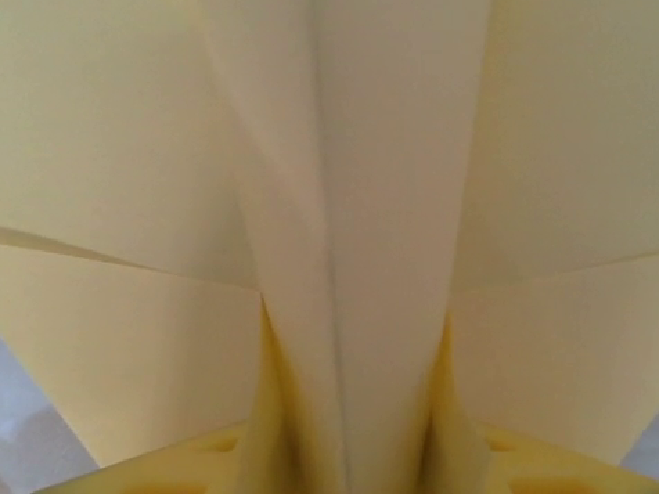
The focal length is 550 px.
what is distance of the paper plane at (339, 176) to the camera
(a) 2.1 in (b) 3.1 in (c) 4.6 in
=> b
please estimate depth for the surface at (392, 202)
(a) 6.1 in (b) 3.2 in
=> b
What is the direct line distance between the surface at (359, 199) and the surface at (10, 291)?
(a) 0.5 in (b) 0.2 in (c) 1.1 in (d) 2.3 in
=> d
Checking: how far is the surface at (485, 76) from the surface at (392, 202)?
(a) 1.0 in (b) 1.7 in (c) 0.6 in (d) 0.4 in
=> a
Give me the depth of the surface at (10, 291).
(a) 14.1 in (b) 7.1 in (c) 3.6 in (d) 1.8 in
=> c
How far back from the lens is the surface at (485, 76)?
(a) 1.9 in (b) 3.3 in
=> b
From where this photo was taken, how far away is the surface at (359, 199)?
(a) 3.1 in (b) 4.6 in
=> a
